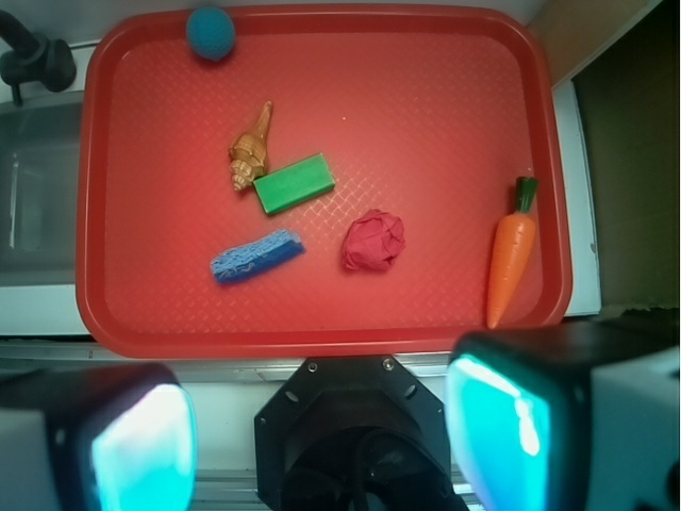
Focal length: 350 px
distance camera to the red tray at (319, 342) - 0.28 m
straight-line distance the green block at (295, 181) to the blue ball at (211, 32) - 0.15 m
depth reading for the brown shell at (252, 150) - 0.27 m
depth at the blue ball at (211, 32) - 0.29 m
distance from the blue sponge at (256, 257) to the crumpled red ball at (371, 241) - 0.09 m
the brown shell at (252, 150) → point (396, 112) length - 0.13 m
point (395, 480)/the green block at (295, 181) closer to camera - point (395, 480)
